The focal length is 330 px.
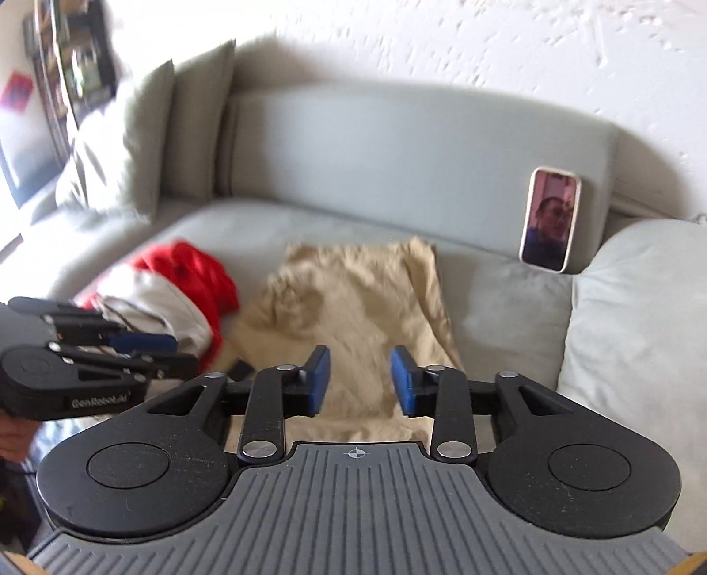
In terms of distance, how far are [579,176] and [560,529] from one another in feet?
1.684

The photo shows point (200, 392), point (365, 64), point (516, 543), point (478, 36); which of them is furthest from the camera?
point (365, 64)

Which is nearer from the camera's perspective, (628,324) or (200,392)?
(200,392)

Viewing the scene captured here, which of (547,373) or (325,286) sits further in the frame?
(325,286)

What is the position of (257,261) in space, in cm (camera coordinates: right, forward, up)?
(-18.4, 55.5, 4.0)

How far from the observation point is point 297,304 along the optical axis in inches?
17.83

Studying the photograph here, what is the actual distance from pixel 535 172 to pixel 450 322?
0.872ft

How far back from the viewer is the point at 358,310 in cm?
43.2

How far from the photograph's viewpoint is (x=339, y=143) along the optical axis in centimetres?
60.1

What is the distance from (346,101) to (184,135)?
0.486m

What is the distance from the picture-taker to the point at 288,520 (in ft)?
0.137

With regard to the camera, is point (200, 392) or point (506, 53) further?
point (506, 53)

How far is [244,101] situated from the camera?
69.8cm

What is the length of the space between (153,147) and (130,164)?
0.082 m

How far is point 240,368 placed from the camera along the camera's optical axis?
1.166 feet

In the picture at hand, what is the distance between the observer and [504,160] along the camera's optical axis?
45.8 cm

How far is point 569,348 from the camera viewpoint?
1.183 feet

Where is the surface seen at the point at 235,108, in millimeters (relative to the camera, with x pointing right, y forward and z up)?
(-328, 718, 454)

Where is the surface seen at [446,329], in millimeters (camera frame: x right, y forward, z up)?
(102, 390, -55)

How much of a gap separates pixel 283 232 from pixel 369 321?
0.977ft

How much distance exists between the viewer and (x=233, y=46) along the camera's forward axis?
663 mm

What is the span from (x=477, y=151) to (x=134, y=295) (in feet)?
1.817

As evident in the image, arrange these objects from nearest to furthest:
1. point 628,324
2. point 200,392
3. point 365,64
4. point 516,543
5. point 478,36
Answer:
1. point 516,543
2. point 200,392
3. point 628,324
4. point 478,36
5. point 365,64
